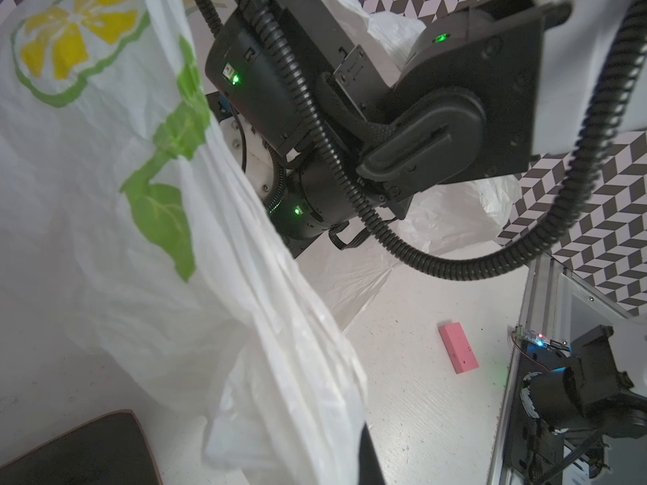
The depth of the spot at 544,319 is 430 millimeters.
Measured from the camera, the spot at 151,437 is 232 millimeters away.
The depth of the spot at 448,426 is 298 millimeters.
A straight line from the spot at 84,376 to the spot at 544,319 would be 620 millimeters long.
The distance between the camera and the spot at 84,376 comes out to 246 millimeters.
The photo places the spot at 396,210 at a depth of 151 millimeters.
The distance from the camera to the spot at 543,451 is 298 millimeters.
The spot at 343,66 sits 133 millimeters from the camera.
